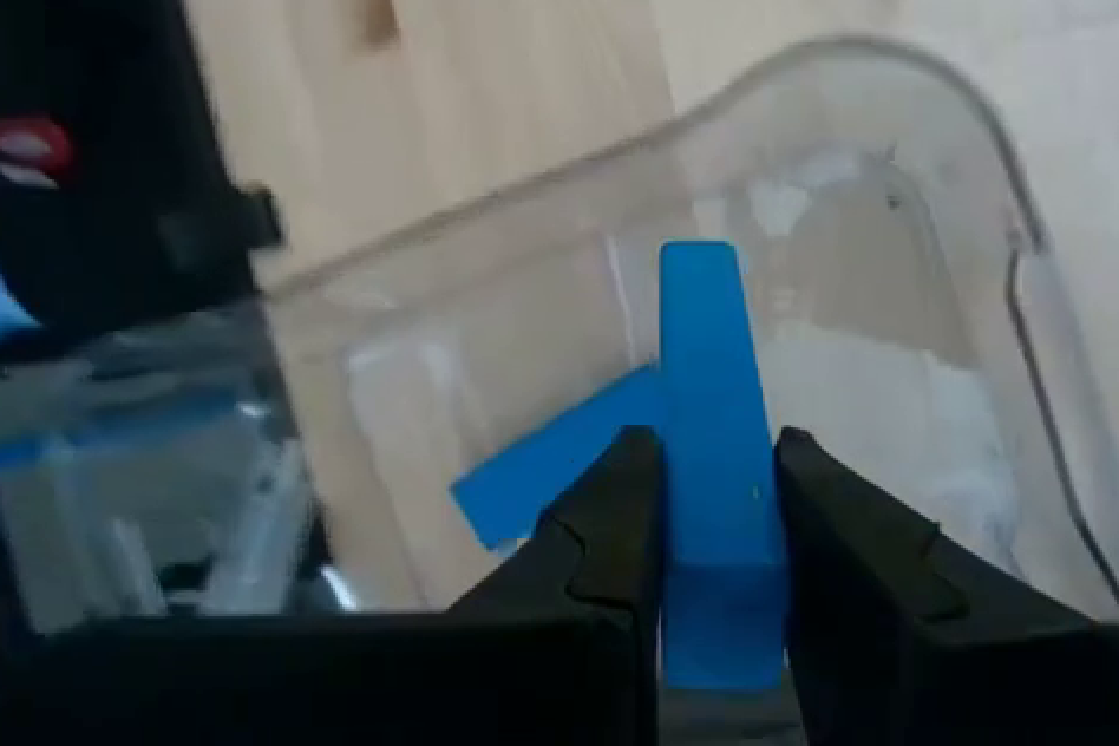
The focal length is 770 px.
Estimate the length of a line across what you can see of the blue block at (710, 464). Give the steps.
Physical size: about 1.3 cm
Edge pixels: (670, 465), (771, 464)
Apparent size = sqrt((771 - 670)^2 + (465 - 464)^2) = 101 px
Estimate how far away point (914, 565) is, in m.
0.067
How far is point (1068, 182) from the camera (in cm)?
22.0
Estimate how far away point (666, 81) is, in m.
0.250
